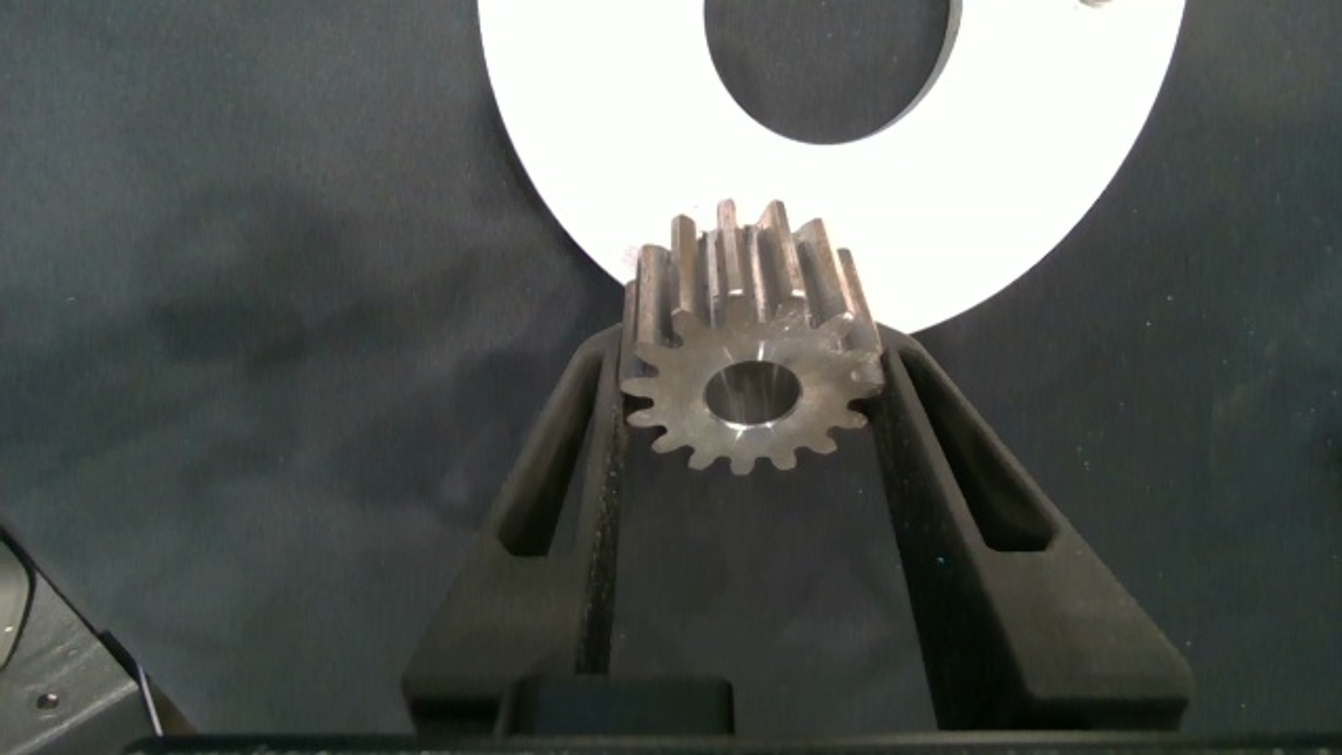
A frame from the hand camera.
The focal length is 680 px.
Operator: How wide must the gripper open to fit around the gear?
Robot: 3.8 centimetres
